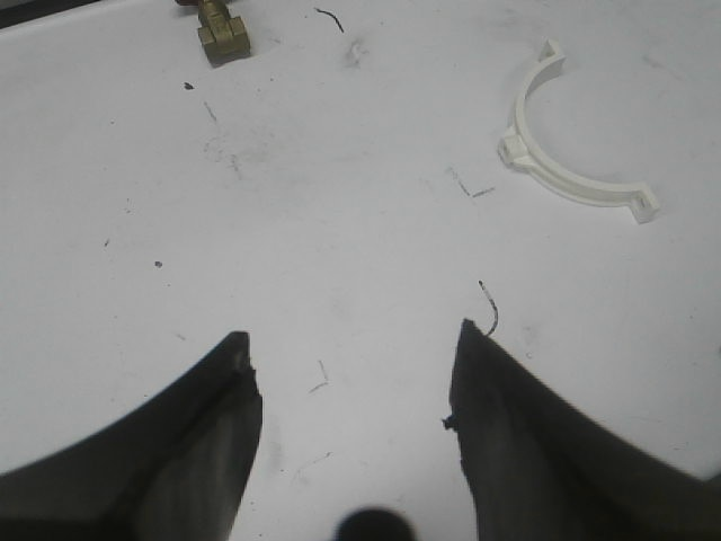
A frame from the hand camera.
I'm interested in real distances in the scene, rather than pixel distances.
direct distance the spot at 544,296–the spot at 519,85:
167 millimeters.
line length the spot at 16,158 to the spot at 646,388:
429 millimeters.
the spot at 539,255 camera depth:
352 millimeters.
